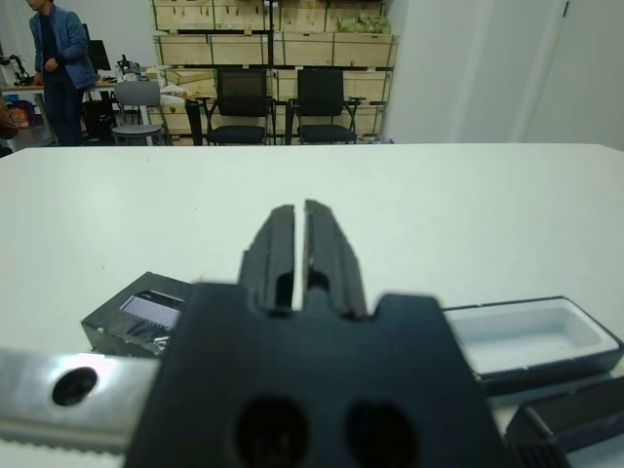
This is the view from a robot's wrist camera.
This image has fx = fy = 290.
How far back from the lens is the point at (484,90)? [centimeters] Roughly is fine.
236 centimeters.

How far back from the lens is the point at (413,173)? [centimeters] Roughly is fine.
48 centimeters.

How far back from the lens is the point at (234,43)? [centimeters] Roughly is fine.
251 centimeters.

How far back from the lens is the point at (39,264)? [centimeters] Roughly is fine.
26 centimeters.

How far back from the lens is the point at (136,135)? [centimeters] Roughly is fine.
218 centimeters.

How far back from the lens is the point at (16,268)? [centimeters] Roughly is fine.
26 centimeters.

